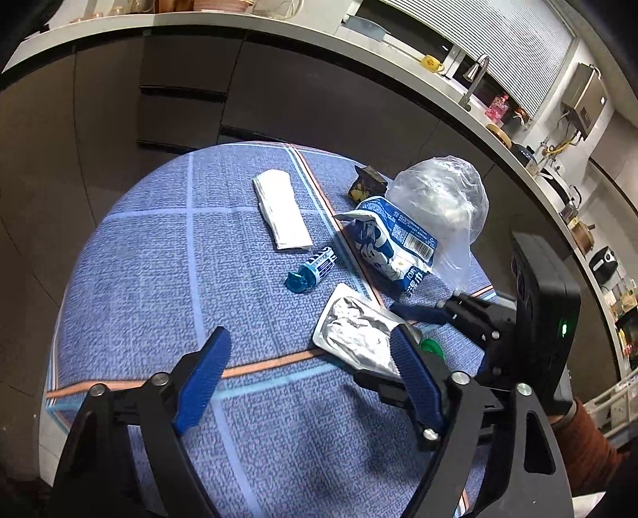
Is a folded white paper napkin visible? yes
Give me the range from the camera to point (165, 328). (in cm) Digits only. 14.4
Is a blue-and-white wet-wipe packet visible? yes
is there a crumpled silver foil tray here yes
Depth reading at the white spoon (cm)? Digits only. no white spoon visible
